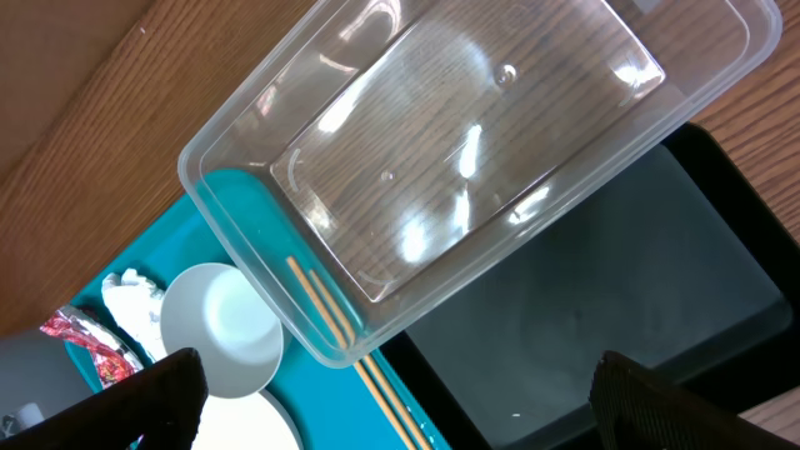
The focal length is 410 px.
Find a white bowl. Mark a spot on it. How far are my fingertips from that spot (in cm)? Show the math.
Where the fingertips would meet: pixel (395, 372), depth ~ 9.5 cm
White bowl: pixel (220, 320), depth ~ 37.9 cm
Forward = object depth - fingertip depth = 37.9 - 9.5 = 28.4 cm
Right of the fingertips ~ -16.4 cm
Down from the fingertips ~ 5.7 cm
Total distance = sqrt(forward**2 + right**2 + down**2) = sqrt(28.4**2 + (-16.4)**2 + 5.7**2) = 33.3 cm
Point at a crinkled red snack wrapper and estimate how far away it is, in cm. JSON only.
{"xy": [70, 325], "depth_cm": 39.2}
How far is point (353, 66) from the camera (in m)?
0.323
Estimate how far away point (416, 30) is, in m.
0.323
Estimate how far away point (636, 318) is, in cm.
30.6
